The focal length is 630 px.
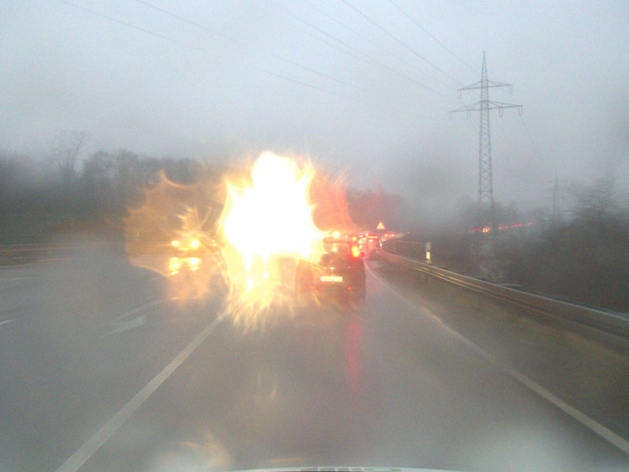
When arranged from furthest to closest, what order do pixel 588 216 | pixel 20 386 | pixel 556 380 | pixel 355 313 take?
pixel 588 216
pixel 355 313
pixel 556 380
pixel 20 386

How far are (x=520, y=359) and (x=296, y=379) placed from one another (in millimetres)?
2792

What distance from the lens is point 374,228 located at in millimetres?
60632

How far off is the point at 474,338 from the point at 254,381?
3977 mm

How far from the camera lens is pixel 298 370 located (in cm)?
711

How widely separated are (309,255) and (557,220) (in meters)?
9.70

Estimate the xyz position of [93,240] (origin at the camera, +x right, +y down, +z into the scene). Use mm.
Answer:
(-11837, 259, 34138)

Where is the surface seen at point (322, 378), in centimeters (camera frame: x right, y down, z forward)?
(8, 142, 664)

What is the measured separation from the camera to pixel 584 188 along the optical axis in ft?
59.7

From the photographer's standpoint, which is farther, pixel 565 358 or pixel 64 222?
pixel 64 222

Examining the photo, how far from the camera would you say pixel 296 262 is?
44.8 ft

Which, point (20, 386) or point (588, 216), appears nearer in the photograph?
point (20, 386)

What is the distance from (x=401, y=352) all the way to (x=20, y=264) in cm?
2311

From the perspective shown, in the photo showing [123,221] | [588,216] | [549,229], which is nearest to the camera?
[588,216]

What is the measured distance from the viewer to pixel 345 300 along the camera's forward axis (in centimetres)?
1363

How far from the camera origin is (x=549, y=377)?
22.7 feet

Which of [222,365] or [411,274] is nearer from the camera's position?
[222,365]

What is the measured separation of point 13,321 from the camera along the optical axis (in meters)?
10.5

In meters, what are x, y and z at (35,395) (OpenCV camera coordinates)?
(-2.58, 1.41, 5.90)

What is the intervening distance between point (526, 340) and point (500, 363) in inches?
44.6

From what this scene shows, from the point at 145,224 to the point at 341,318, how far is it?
2918 cm

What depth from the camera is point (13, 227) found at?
27900 mm

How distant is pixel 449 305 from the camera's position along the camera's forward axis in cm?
1323
